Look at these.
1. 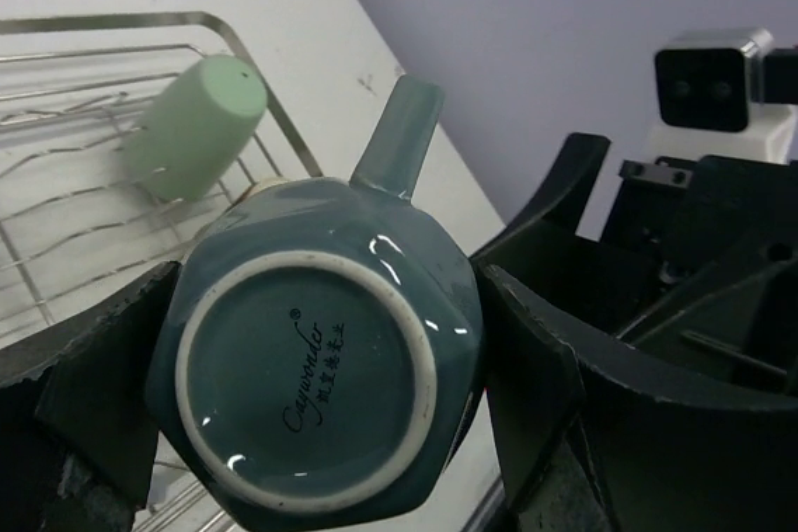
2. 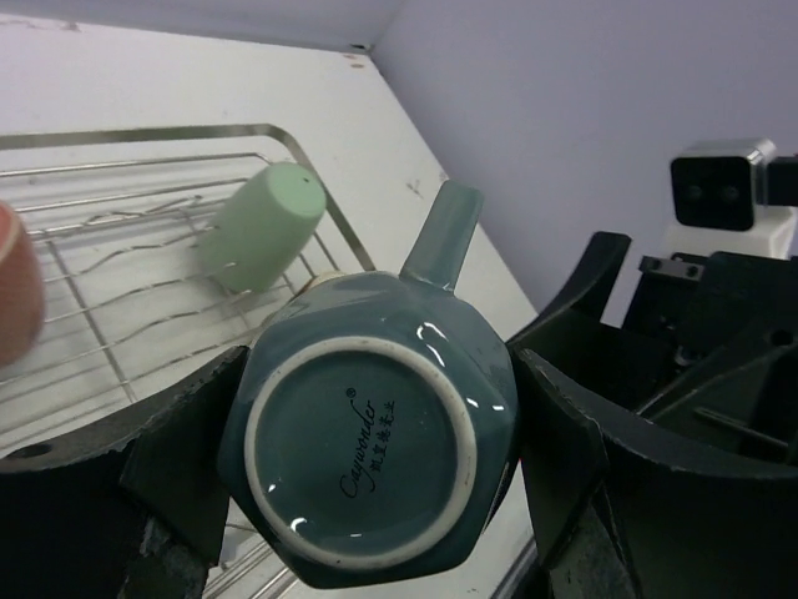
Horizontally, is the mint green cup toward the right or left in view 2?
left
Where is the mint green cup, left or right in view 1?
left
